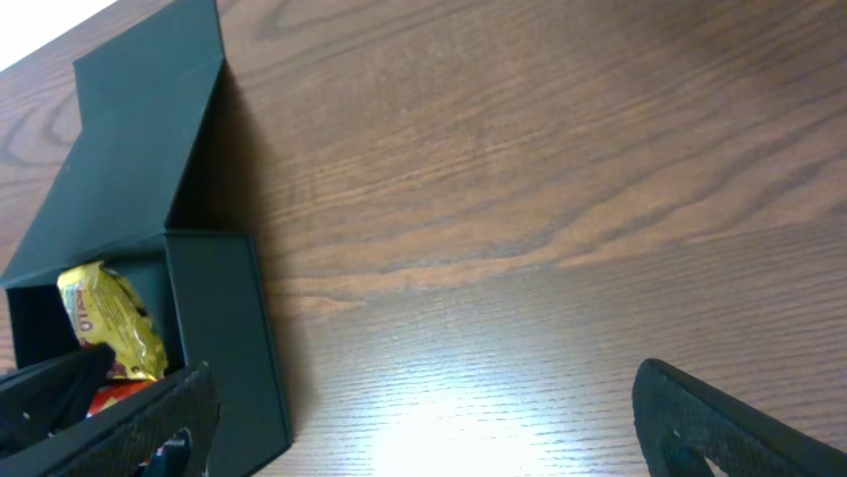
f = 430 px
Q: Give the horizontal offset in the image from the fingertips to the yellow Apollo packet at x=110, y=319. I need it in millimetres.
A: Best guess: 232 mm to the left.
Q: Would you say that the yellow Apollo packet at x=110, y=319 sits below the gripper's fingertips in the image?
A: No.
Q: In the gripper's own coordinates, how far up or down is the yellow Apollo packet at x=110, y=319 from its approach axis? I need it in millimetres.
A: The gripper should go 117 mm down.
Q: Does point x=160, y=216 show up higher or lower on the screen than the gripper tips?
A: In the picture, point x=160, y=216 appears higher than the gripper tips.
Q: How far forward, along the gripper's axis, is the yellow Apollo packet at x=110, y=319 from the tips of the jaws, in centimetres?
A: 18.9 cm from the fingertips.
